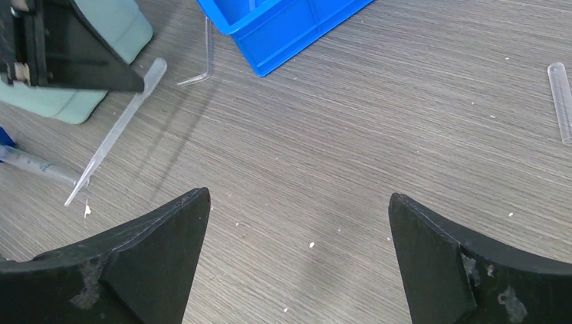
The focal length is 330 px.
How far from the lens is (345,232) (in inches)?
12.01

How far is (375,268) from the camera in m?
0.287

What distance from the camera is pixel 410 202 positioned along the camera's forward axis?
12.4 centimetres

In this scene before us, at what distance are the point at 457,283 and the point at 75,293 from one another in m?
0.087

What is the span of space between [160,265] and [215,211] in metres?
0.252

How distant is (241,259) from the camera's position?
0.327 metres

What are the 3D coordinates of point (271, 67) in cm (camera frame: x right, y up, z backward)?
(-1.7, 10.8, -38.1)

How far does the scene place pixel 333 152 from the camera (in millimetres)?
334

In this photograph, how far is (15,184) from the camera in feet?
1.493

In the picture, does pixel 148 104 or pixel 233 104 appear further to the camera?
pixel 148 104

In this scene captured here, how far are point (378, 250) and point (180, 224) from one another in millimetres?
216

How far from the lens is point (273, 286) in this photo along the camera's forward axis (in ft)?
1.015

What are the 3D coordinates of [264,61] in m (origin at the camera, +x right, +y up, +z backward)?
(-0.024, 0.111, -0.369)

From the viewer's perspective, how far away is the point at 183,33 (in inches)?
17.83

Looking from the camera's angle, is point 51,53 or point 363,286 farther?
point 363,286

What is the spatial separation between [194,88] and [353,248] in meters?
0.270

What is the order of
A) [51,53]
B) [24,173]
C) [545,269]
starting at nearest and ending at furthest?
[545,269]
[51,53]
[24,173]
